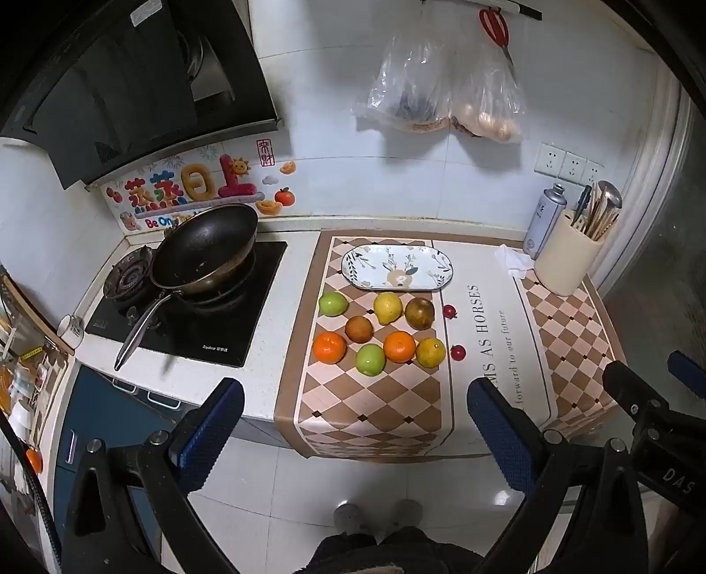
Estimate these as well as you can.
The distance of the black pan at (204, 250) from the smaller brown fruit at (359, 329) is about 487 millimetres.
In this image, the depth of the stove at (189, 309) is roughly 611 millimetres.
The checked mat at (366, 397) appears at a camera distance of 472 millimetres.
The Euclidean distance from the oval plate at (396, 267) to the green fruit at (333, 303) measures 207 millimetres.
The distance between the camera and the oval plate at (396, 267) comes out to 671 millimetres.
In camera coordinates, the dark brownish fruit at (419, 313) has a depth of 527 millimetres.
